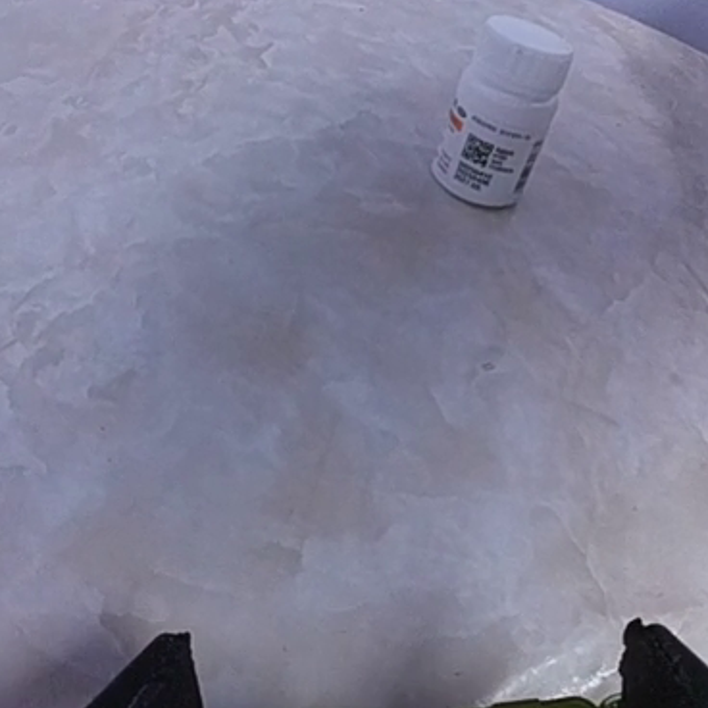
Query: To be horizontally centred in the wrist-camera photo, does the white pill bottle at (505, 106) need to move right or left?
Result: left
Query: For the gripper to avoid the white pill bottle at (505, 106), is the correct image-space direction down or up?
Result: down
